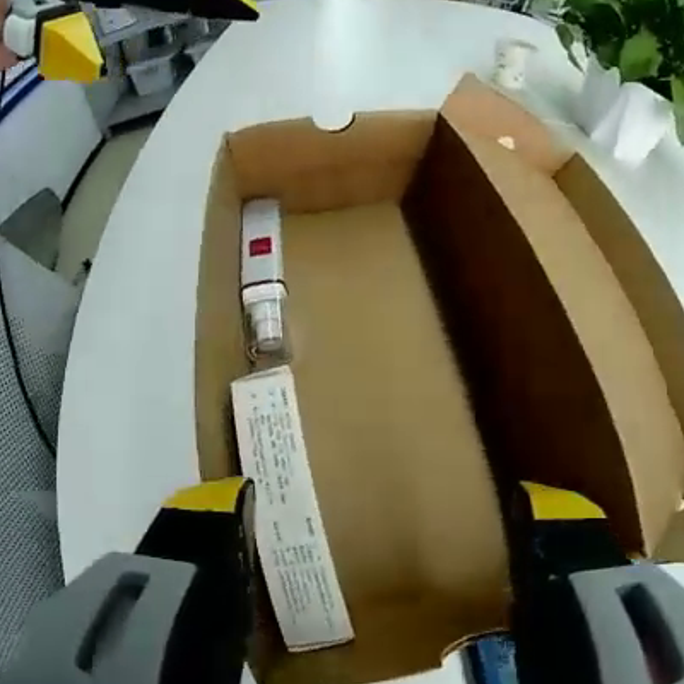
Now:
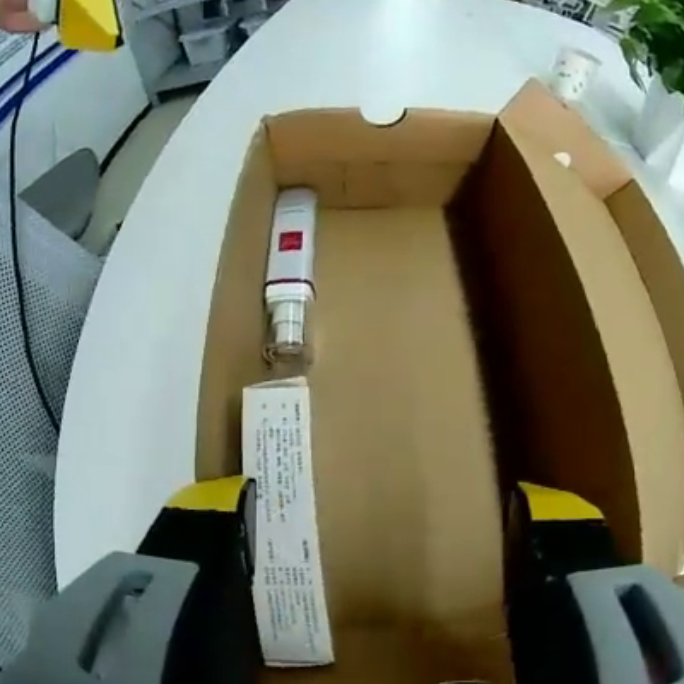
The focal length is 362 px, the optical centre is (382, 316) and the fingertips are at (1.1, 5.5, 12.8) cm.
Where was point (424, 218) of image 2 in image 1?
[382, 213]
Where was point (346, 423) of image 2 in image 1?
[331, 411]
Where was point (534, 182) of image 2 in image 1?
[481, 167]
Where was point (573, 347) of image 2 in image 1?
[536, 312]
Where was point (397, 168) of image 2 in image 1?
[351, 169]
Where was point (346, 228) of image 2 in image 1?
[310, 230]
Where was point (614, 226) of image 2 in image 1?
[565, 200]
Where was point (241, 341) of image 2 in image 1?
[226, 342]
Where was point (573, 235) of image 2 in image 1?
[525, 213]
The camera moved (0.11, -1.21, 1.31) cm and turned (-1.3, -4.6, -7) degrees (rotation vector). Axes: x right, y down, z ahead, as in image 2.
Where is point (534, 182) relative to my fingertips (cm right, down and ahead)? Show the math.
Same point in image 1: (481, 167)
Lens distortion: too large to triangulate
Estimated depth ≈ 17.3 cm
Right of the camera ≈ 8.2 cm
Down from the camera ≈ -7.3 cm
From the fingertips = (right, down, depth) - fingertips = (8.2, -7.3, 17.3) - (1.1, 5.5, 12.8) = (7.1, -12.8, 4.5) cm
Between the fingers? no
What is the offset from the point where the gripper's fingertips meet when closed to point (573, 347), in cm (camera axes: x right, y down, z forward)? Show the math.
Same point in image 1: (536, 312)
Lens distortion: too large to triangulate
Estimated depth ≈ 14.7 cm
Right of the camera ≈ 8.6 cm
Down from the camera ≈ 1.4 cm
From the fingertips = (right, down, depth) - fingertips = (8.6, 1.4, 14.7) - (1.1, 5.5, 12.8) = (7.5, -4.1, 1.9) cm
Between the fingers? no
